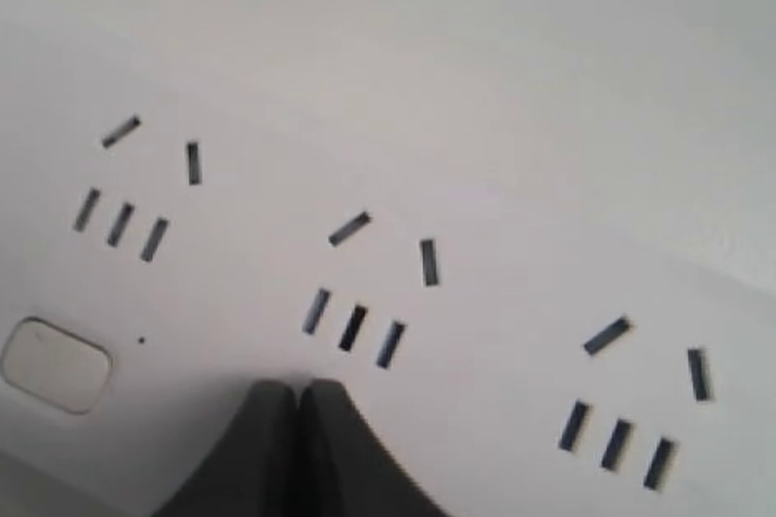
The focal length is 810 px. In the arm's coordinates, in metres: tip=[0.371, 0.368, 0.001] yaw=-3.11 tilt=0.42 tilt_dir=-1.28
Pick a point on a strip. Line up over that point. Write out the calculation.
Strip: at (317, 312)
Spot straight below the gripper: (299, 480)
Gap right in the image: about 0.003 m
Gap up in the image: about 0.025 m
Image right, in the arm's axes = (cos(yaw), sin(yaw)) = (cos(-3.11), sin(-3.11)) = (-1.000, -0.032)
Image up, in the arm's axes = (-sin(yaw), cos(yaw)) = (0.032, -1.000)
Move = gap right * image right + gap up * image up = 0.003 * (-1.000, -0.032) + 0.025 * (0.032, -1.000) = (-0.002, -0.025) m
Goal = tip + move = (0.371, 0.368) + (-0.002, -0.025) = (0.369, 0.343) m
Distance to move = sqrt((-0.002)^2 + (-0.025)^2) = 0.025 m
Lined up before moving (within 0.02 m)? 0.025 >= 0.02, so no
